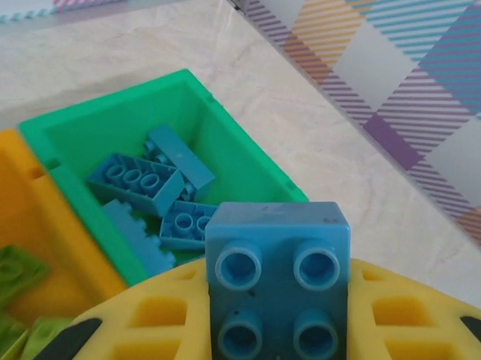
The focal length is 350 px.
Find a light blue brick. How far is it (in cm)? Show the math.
Pixel: (182, 225)
Edge pixels: (184, 249), (191, 203)
Span in pixels = sqrt((191 - 184)**2 + (249 - 203)**2) = 47 px
Real span ~ 3.4 cm
Depth = focal length * real span / span in pixels = 350 * 3.4 / 47 = 25.3 cm
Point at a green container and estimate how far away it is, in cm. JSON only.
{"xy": [73, 139], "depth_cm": 22.4}
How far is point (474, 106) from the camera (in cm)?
39.1
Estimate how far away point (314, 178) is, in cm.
35.6
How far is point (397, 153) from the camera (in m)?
0.485
